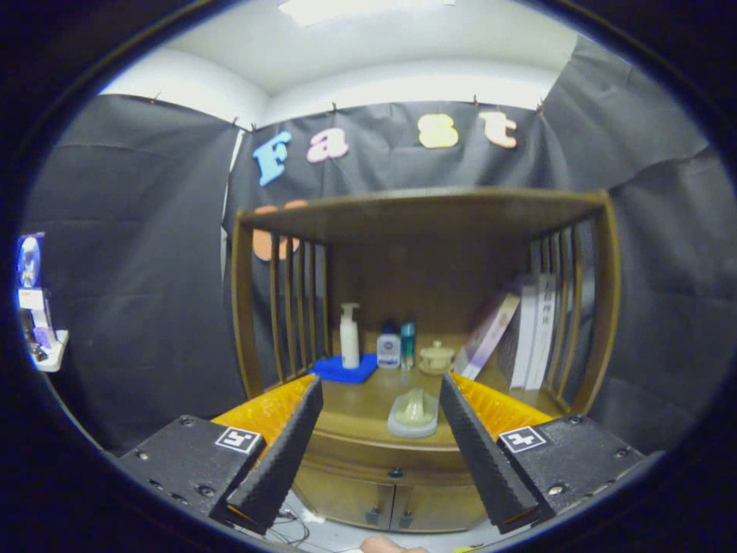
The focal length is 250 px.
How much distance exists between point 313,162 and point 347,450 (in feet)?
4.167

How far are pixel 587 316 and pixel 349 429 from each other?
38.56 inches

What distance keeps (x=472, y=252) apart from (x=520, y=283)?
0.572ft

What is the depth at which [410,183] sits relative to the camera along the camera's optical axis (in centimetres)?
97.8

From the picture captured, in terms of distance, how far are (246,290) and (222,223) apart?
37.53 inches

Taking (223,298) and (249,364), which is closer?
(249,364)

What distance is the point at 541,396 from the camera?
1.056 feet

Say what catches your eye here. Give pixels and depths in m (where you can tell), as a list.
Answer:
- cabinet [391,491]
- countertop [353,407]: 0.389 m

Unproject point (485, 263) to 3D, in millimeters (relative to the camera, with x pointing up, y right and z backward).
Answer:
(38, 280, -547)

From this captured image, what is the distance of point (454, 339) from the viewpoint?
0.573m

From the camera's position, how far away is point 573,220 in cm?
28.5

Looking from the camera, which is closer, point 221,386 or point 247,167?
point 221,386

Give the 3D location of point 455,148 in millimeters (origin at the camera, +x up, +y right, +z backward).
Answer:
(678, 389, -939)

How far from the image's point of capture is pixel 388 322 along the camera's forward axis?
60.0 cm

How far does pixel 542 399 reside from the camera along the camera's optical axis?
12.33 inches

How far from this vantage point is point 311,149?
3.552 feet

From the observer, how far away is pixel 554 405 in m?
0.275

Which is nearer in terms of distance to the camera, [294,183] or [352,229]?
[352,229]
